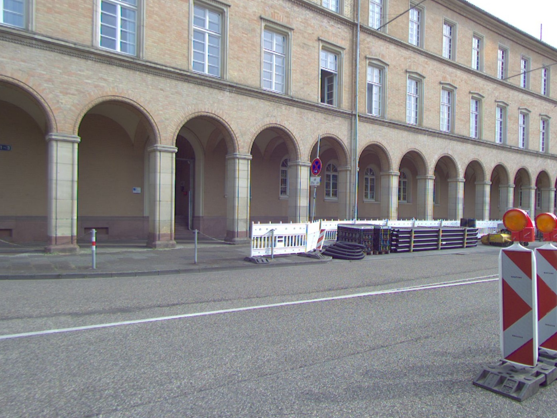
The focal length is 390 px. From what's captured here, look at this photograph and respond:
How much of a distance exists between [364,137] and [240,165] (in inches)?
285

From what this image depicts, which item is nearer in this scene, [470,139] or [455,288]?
[455,288]

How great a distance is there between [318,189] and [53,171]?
13437 millimetres

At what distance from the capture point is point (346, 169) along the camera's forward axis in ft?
62.1

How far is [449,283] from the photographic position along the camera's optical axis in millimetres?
8342

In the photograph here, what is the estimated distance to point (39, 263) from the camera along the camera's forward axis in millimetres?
9585

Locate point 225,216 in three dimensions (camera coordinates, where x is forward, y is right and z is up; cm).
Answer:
(1582, -208, -29)

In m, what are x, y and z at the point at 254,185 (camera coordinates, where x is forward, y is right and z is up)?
(19.62, -1.16, 1.11)

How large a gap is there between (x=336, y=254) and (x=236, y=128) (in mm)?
6048

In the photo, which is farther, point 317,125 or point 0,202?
point 317,125

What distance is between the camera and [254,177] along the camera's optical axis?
1961cm

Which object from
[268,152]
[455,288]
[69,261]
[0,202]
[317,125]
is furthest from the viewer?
[268,152]

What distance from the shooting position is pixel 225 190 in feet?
61.2

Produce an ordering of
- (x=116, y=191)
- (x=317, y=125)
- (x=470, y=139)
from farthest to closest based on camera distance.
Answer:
(x=470, y=139)
(x=317, y=125)
(x=116, y=191)

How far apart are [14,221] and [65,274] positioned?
6902mm

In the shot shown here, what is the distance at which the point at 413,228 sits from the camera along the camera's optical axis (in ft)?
52.9

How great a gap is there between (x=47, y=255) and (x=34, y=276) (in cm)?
257

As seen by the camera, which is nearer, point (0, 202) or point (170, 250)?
point (170, 250)

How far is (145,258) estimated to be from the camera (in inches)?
423

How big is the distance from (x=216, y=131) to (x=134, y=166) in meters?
3.78

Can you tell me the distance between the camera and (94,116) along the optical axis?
1533 centimetres

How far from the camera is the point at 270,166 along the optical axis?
792 inches

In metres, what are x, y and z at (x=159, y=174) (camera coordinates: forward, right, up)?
(13.64, -4.05, 1.12)
